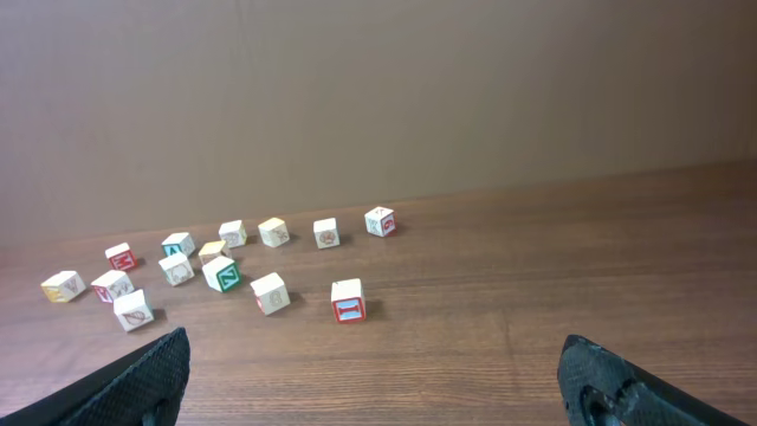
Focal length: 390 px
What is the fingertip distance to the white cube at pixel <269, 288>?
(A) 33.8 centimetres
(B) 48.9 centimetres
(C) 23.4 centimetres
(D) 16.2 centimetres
(A) 33.8 centimetres
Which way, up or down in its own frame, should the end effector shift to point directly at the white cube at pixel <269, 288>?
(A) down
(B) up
(A) down
